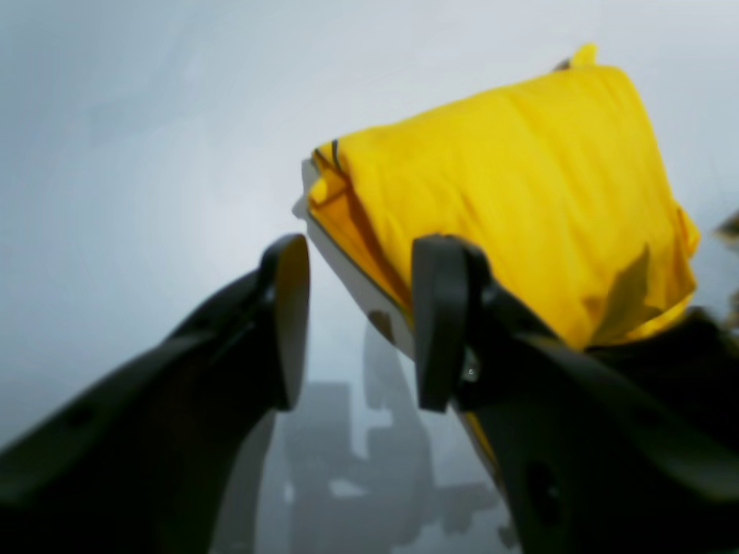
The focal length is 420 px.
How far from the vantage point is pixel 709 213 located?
0.374m

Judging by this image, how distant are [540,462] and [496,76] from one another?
261 millimetres

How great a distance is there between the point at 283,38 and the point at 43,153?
119mm

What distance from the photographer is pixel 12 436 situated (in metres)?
0.142

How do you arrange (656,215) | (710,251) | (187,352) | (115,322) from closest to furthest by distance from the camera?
1. (187,352)
2. (115,322)
3. (656,215)
4. (710,251)

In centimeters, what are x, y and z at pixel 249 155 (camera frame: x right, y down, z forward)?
(-5.5, -5.5, 19.2)

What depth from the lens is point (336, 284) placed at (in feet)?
0.663

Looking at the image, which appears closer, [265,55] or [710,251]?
[265,55]

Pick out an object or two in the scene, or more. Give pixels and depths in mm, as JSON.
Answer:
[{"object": "T-shirt", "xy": [523, 177], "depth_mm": 204}]

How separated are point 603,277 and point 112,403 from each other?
226mm

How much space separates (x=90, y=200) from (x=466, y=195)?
15.6cm

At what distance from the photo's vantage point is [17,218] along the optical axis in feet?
0.496

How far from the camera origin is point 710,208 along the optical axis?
376 mm

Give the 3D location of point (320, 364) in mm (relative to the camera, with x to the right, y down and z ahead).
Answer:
(-23, 40, 193)

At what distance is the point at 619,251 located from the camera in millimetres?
223

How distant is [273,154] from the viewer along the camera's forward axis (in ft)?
0.647

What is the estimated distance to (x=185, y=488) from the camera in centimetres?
7.1

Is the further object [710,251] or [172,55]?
[710,251]
